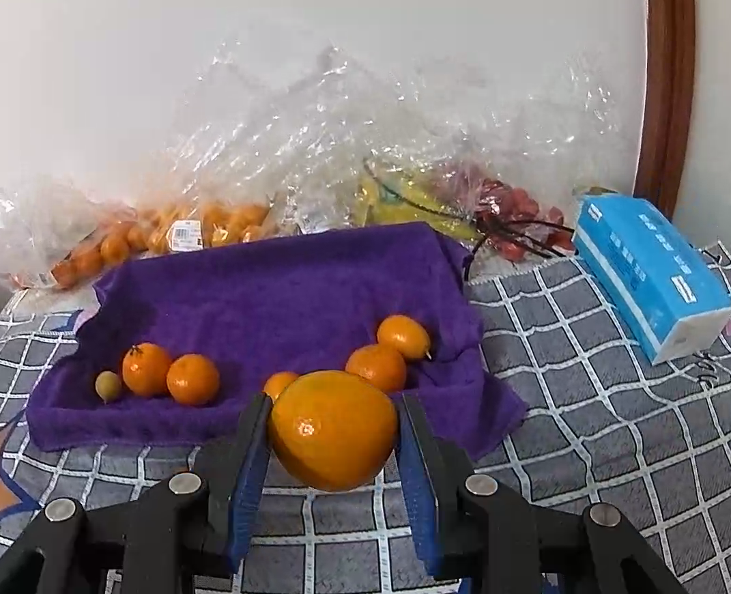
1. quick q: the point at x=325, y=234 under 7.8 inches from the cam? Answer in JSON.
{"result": false}
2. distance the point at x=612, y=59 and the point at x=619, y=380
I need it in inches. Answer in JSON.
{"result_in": 17.5}
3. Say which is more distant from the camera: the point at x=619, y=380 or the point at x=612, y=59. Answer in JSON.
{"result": "point at x=612, y=59"}
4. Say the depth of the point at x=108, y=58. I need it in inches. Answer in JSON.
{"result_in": 15.7}
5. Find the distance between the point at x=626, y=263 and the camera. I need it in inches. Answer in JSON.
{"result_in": 11.8}
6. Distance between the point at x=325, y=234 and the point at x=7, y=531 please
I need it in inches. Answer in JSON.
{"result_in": 15.6}
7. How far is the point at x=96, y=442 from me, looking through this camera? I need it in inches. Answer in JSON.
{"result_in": 10.5}
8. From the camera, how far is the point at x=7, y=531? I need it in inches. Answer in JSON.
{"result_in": 7.5}
